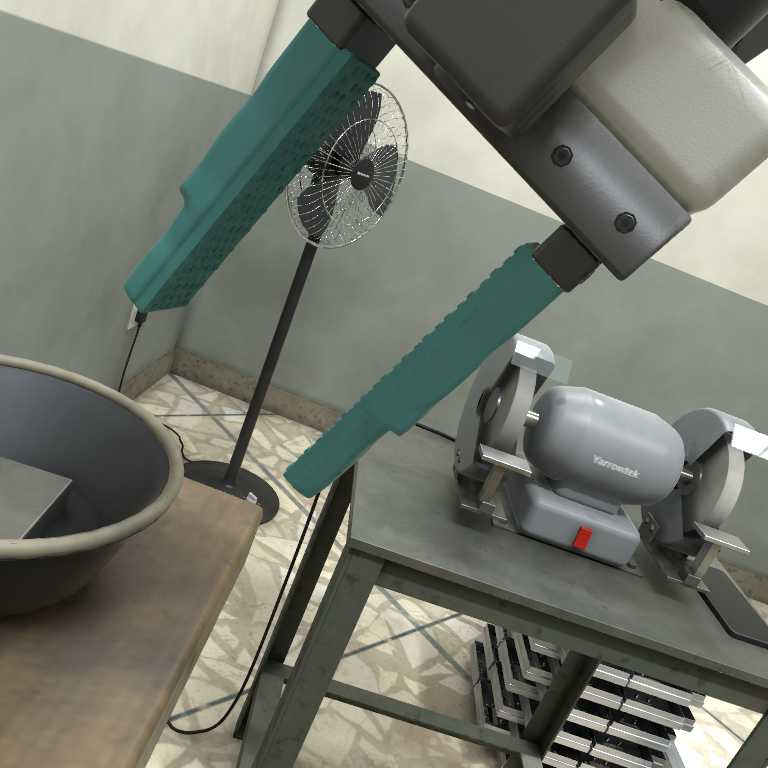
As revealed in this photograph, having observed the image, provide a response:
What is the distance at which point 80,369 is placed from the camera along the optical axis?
6.173 ft

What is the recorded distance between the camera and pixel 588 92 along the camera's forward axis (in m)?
0.16

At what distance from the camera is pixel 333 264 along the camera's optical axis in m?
2.57

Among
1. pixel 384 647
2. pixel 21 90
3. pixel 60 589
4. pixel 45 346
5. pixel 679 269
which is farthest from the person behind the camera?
pixel 679 269

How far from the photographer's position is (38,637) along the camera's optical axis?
9.46 inches

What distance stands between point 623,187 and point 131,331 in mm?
2166

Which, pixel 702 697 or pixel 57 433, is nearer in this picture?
pixel 57 433

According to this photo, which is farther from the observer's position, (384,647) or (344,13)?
(384,647)

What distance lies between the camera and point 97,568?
0.26 m

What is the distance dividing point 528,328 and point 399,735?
1519 mm

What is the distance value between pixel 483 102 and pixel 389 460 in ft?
2.71

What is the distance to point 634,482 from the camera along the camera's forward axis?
86.6 centimetres

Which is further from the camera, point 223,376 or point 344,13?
point 223,376

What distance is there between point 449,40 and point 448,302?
2456mm

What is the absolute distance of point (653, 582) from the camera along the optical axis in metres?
0.91

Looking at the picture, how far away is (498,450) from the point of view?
82.9cm

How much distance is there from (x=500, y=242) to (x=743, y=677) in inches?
74.59

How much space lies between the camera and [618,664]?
0.80 m

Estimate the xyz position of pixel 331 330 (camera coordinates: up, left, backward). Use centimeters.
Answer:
(19.8, 19.4, -264.3)

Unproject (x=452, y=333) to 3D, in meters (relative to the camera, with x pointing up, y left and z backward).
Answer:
(0.013, -0.018, -0.188)

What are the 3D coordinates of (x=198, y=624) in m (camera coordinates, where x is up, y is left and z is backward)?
(-0.092, 0.071, -0.274)

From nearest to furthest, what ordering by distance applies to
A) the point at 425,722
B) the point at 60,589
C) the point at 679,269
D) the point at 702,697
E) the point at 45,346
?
the point at 60,589
the point at 425,722
the point at 702,697
the point at 45,346
the point at 679,269

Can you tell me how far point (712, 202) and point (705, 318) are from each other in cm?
260.4
